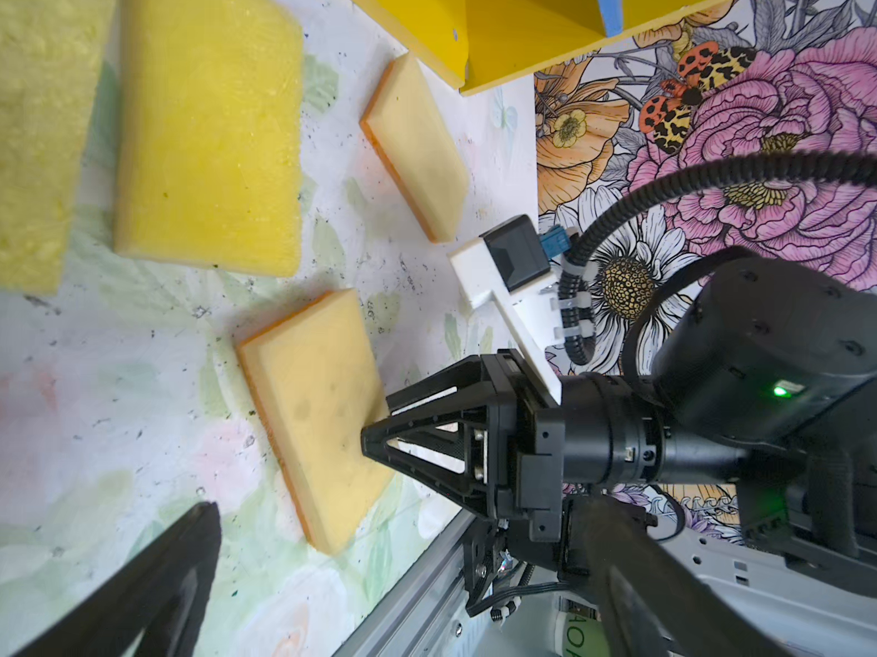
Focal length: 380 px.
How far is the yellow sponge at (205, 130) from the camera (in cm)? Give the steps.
True size ≈ 7.0 cm
Edge pixels: (122, 128), (298, 134)
Size in the image = √((298 − 122)² + (134 − 128)²) = 176 px
Depth = focal length × true size ÷ size in the image = 380 × 7.0 ÷ 176 = 15.1 cm
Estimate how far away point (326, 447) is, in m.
0.191
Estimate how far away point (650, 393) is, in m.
0.195
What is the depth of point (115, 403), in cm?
13.4
